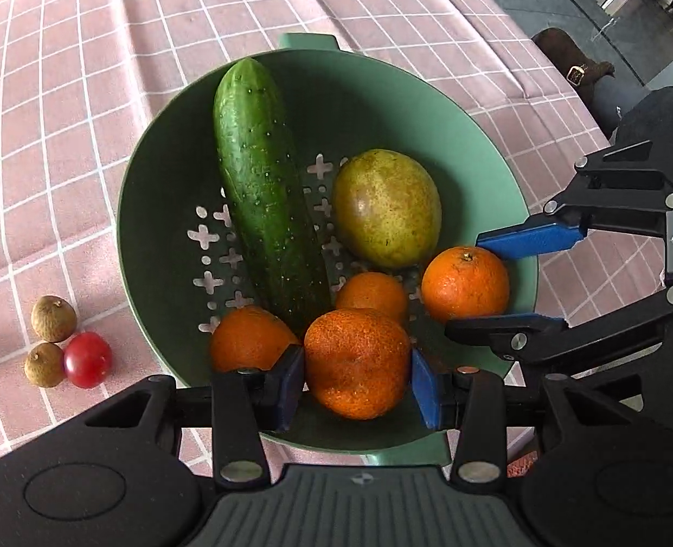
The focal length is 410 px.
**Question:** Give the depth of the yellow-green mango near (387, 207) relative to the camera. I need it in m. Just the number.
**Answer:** 0.200

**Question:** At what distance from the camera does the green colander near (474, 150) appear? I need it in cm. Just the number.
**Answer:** 21.2

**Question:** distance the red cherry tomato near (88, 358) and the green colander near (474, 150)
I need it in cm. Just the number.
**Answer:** 23.6

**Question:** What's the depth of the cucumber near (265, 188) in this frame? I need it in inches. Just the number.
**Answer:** 6.9

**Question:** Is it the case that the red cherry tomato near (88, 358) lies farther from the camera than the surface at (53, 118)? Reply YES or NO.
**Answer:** NO

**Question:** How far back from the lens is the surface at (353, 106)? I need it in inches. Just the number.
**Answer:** 8.8

